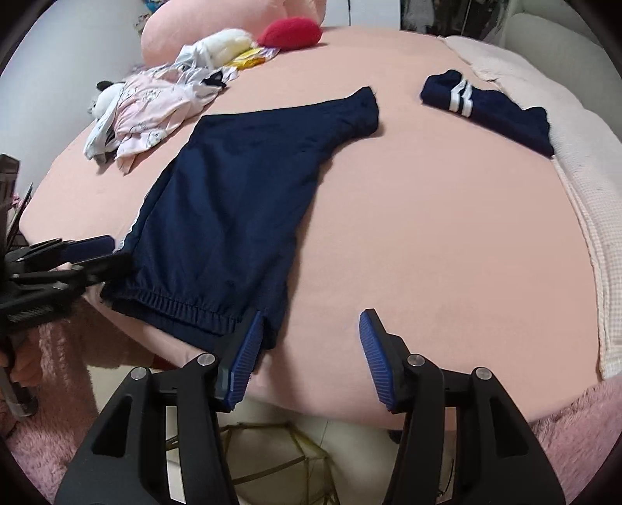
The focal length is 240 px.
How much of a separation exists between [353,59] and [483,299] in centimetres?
55.2

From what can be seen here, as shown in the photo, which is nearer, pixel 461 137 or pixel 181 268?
pixel 181 268

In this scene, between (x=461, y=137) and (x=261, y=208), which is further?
(x=461, y=137)

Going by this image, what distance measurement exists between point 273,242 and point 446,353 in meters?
0.135

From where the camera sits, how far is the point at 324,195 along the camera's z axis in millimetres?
192

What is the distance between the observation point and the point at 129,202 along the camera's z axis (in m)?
0.231

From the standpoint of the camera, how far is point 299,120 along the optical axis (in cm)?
24.2

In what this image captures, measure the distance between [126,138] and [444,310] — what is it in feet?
1.544

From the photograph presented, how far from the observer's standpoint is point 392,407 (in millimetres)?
61

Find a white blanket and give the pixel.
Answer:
(563, 155)

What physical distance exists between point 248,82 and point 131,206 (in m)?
0.341

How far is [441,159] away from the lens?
0.670ft

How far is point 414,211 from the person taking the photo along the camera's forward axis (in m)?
0.174

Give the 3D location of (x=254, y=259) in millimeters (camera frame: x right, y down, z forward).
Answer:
(-35, 5, 156)

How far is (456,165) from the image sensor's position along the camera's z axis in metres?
0.198

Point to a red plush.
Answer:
(289, 33)

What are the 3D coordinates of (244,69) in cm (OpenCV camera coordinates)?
(-15.6, -44.9, 44.7)

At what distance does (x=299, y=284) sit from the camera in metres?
0.154

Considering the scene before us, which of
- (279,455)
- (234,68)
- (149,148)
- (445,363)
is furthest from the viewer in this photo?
(234,68)
